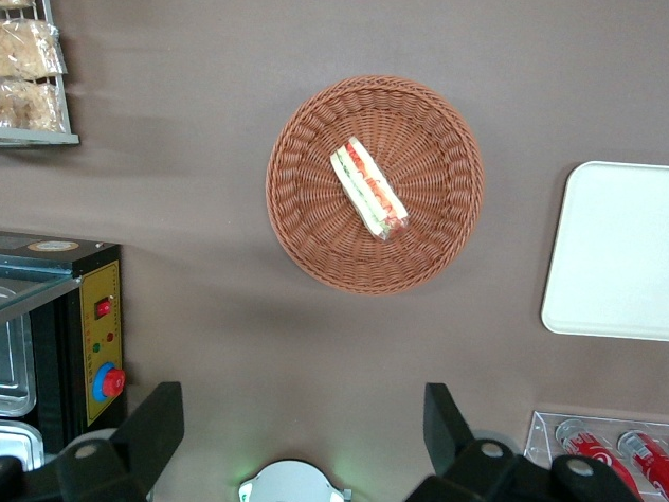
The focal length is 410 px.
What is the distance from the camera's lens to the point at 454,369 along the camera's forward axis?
0.665m

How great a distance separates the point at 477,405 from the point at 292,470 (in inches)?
13.00

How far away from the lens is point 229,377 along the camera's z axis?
0.684 metres

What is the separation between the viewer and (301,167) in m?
0.590

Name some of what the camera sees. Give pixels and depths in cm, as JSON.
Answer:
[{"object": "cream rectangular tray", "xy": [621, 252], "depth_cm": 61.0}, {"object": "round reddish-brown wicker basket", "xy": [313, 226], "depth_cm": 60.9}, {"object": "pale triangular sandwich", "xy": [369, 187], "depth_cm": 51.5}]

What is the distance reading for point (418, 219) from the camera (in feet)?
1.977

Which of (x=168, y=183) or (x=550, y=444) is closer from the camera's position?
(x=168, y=183)

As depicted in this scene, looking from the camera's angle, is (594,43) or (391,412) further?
(391,412)

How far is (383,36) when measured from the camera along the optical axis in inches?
22.08

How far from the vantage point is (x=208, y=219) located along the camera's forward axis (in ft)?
2.057

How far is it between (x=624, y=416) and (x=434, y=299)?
384 millimetres

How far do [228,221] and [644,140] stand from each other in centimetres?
61.1

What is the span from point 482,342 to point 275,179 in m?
0.410

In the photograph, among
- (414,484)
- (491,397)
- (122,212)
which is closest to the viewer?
(122,212)

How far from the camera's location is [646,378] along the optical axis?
2.151ft

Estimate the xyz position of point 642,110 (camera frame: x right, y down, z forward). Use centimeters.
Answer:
(42.7, -19.5, 56.7)

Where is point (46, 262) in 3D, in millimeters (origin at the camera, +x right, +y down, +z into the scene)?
(-368, 14, 522)

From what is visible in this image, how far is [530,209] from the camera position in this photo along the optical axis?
0.603 m
